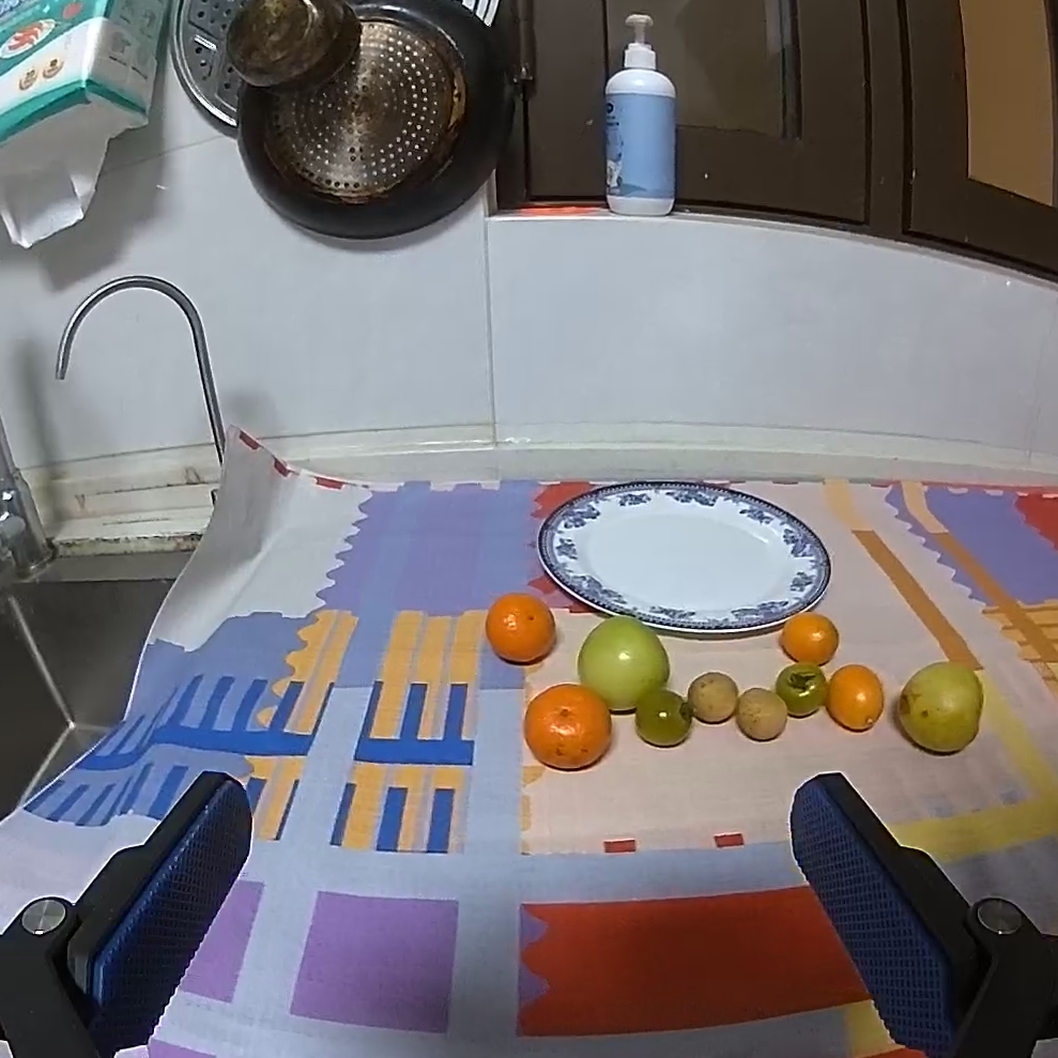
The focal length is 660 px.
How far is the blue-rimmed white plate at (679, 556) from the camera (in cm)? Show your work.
Actual size ~ 21.2 cm
Edges: (539, 547), (830, 569)
Size in pixels = sqrt((830 - 539)**2 + (569 - 547)**2) = 292 px
Depth = focal length * actual size / size in pixels = 660 * 21.2 / 292 = 47.9 cm
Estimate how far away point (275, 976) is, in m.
0.213
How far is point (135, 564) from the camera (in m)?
0.535
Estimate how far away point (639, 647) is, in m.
0.322
